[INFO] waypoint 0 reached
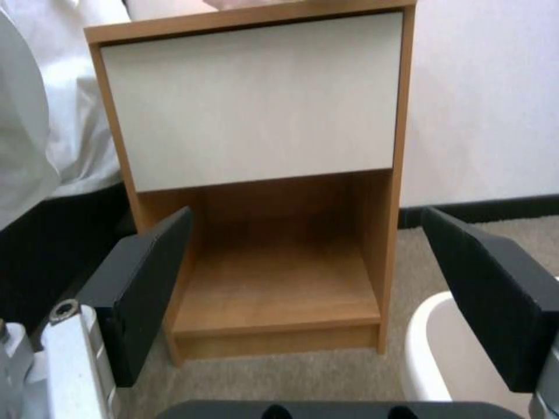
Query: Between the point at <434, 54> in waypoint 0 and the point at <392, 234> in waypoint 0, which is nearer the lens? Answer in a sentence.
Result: I'd say the point at <392, 234> in waypoint 0.
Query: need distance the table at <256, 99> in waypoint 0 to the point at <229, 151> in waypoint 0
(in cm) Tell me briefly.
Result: Somewhere around 6.5 centimeters.
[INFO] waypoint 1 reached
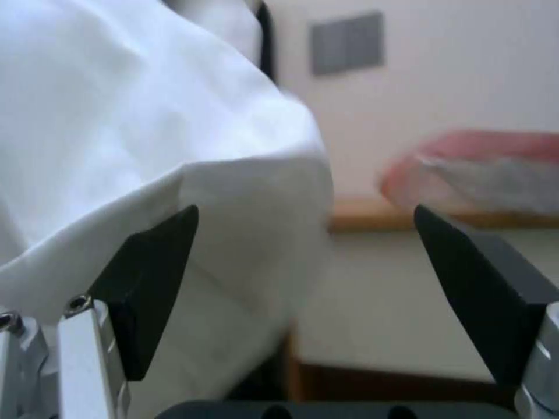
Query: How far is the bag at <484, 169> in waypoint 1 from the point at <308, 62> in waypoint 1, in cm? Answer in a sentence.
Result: I'd say 50.6 centimeters.
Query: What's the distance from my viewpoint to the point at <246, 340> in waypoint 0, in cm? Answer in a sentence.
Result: The point at <246, 340> in waypoint 0 sits about 52.8 centimeters away.
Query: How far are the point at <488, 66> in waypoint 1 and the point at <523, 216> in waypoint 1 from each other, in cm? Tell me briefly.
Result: About 42.3 centimeters.
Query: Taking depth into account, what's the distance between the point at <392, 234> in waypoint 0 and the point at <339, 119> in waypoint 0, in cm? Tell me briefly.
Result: About 16.7 centimeters, straight-line.
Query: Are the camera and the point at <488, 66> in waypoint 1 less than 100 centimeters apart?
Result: Yes.
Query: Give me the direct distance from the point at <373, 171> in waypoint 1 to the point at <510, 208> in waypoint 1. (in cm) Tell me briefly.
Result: ~38.6 centimeters
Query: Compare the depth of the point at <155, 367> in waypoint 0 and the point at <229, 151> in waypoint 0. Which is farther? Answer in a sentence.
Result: The point at <155, 367> in waypoint 0 is deeper.
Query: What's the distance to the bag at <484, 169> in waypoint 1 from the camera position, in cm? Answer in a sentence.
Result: It's about 29.7 centimeters away.
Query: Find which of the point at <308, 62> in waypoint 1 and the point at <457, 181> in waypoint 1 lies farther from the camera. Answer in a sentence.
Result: My answer is the point at <308, 62> in waypoint 1.
